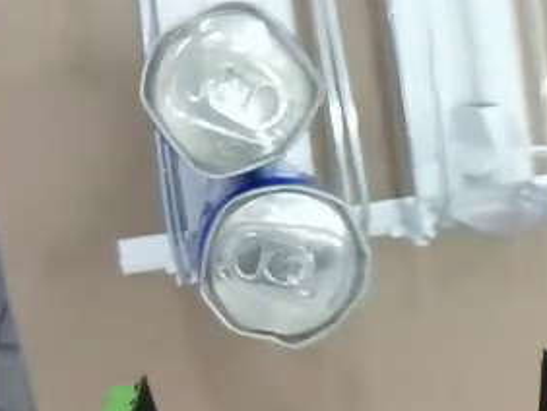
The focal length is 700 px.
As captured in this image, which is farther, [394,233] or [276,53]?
[394,233]

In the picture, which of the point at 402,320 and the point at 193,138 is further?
the point at 402,320

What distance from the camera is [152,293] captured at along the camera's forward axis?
35.7 centimetres

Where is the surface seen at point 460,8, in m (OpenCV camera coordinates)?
(0.095, -0.100, 0.341)

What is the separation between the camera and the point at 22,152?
0.342 metres

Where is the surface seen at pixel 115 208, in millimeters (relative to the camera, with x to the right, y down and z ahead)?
(-80, 2, 349)

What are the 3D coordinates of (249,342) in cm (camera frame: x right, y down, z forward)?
(-1.3, 7.2, 36.4)

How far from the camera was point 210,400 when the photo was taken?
368mm

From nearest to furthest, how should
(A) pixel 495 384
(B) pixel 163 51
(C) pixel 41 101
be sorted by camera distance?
(B) pixel 163 51
(C) pixel 41 101
(A) pixel 495 384

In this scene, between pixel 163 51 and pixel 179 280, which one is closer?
pixel 163 51

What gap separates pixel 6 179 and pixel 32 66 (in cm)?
5.8

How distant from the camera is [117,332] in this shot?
35.9cm

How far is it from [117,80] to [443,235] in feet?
0.609

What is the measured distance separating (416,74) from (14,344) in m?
1.139

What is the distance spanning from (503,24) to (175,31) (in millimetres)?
208

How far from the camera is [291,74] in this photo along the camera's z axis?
20.8cm

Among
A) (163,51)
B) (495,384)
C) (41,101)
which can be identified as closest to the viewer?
(163,51)

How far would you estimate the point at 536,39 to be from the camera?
0.353 metres

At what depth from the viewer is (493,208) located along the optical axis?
1.145 ft

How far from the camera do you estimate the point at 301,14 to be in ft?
1.112

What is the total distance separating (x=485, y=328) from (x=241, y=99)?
233mm

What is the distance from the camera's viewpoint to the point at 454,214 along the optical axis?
0.351m

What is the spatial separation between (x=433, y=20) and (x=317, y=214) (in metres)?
0.172
